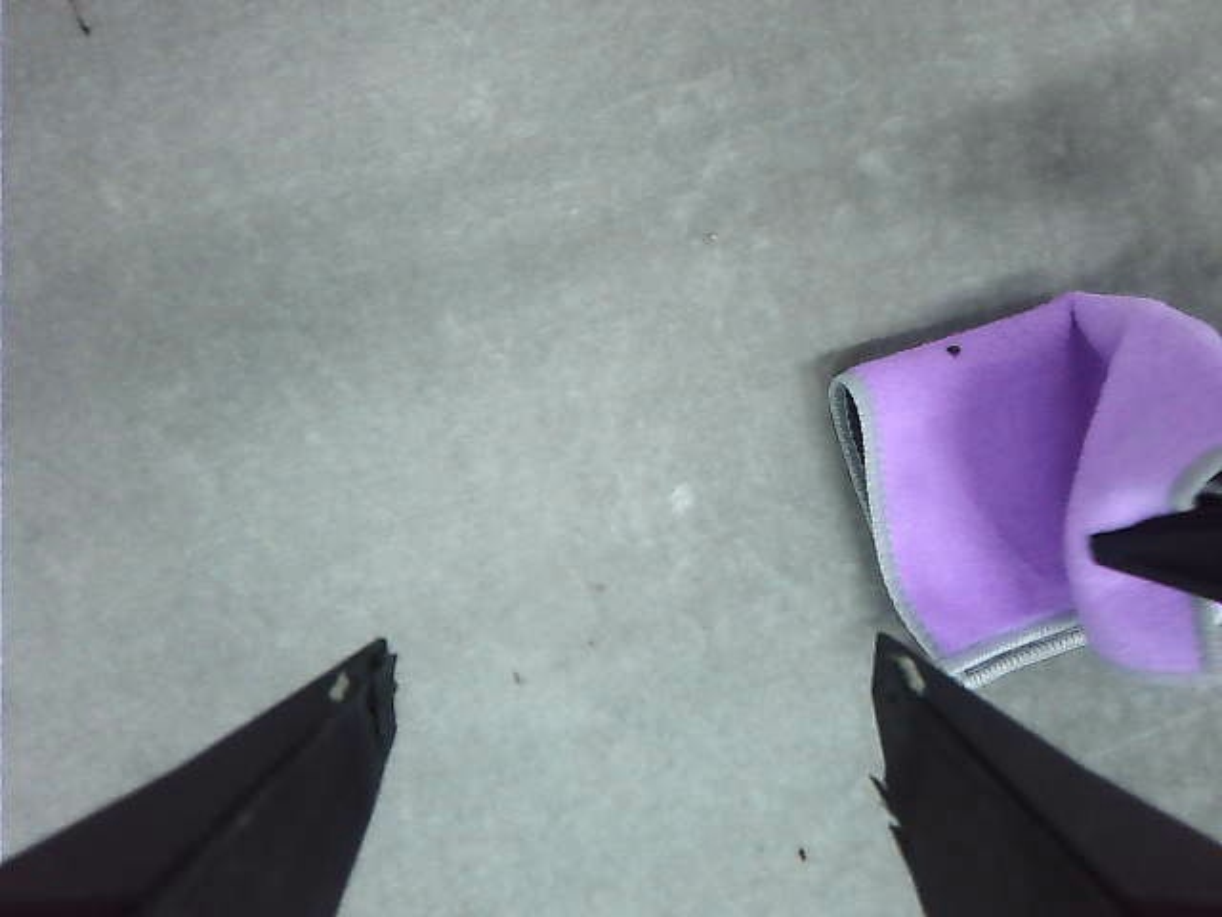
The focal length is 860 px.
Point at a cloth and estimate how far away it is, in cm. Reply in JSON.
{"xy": [1054, 425], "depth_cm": 31.8}
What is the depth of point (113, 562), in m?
0.29
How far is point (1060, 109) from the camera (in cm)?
34.1
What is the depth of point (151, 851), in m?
0.07
